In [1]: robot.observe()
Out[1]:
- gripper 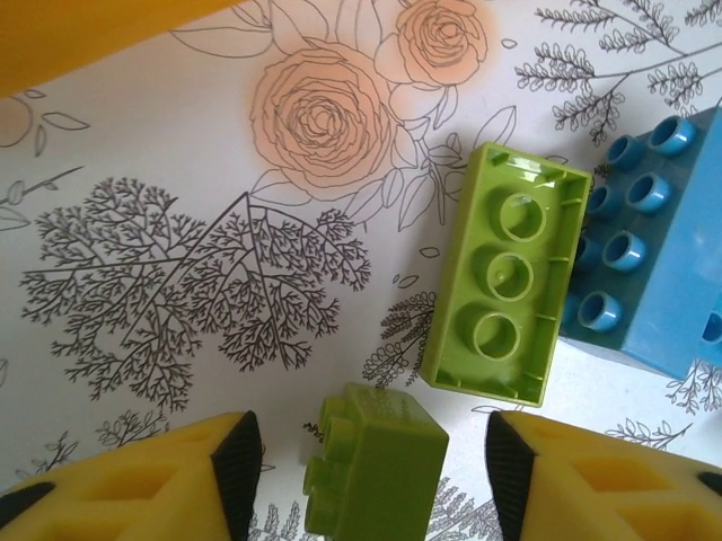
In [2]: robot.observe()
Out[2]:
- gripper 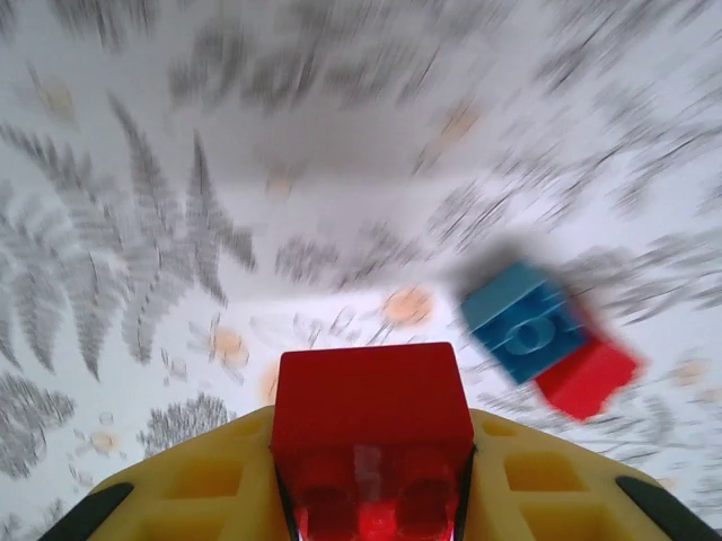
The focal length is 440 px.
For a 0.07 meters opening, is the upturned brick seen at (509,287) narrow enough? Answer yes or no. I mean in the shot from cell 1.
Yes.
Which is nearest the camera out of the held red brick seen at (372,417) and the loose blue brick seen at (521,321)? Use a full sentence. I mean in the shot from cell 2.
In the depth comparison of the held red brick seen at (372,417) and the loose blue brick seen at (521,321), the closer one is the held red brick.
